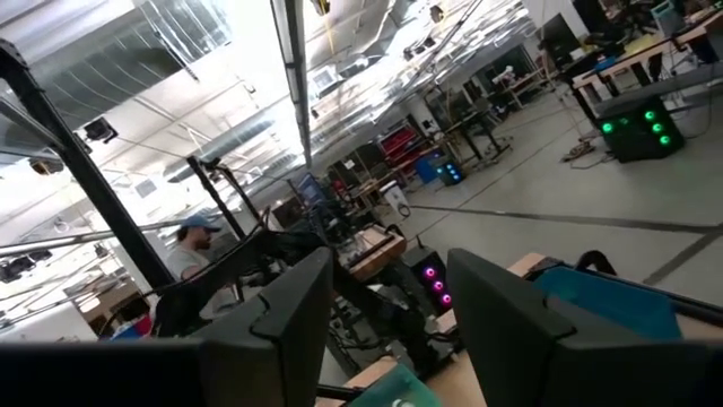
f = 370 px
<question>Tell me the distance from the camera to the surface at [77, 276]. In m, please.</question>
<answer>4.82 meters.</answer>
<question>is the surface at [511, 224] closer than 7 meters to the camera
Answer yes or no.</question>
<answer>Yes.</answer>
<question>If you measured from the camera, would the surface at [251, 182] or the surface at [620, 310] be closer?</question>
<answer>The surface at [620, 310].</answer>
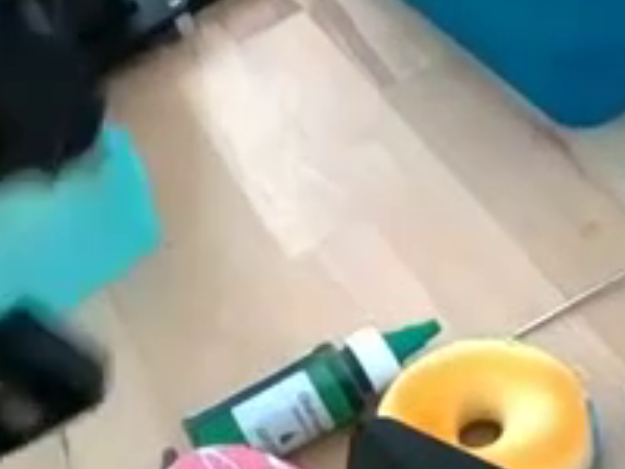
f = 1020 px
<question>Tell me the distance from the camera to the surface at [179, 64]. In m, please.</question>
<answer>0.69 meters.</answer>
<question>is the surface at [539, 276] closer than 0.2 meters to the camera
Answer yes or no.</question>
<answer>No.</answer>
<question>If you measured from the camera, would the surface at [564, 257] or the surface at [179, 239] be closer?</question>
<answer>The surface at [564, 257].</answer>
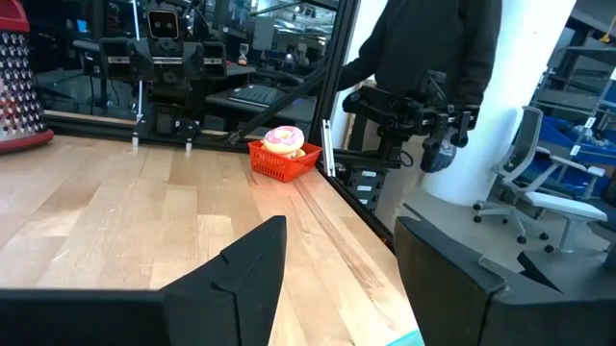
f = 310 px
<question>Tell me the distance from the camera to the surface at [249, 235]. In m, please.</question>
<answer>0.09 meters.</answer>
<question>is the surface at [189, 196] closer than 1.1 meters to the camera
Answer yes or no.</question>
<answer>Yes.</answer>
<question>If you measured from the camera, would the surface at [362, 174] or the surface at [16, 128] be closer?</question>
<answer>The surface at [16, 128].</answer>
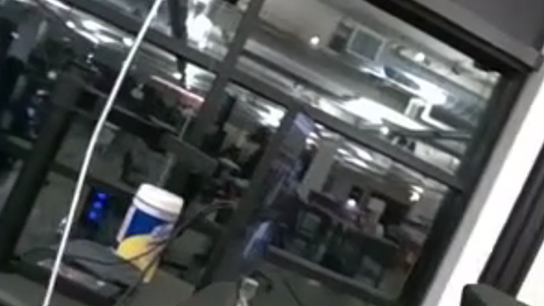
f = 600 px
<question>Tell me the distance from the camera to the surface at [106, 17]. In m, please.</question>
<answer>3.24 meters.</answer>
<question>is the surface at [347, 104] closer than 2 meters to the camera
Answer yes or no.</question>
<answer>No.</answer>
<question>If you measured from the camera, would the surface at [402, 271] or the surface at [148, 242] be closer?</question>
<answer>The surface at [148, 242].</answer>
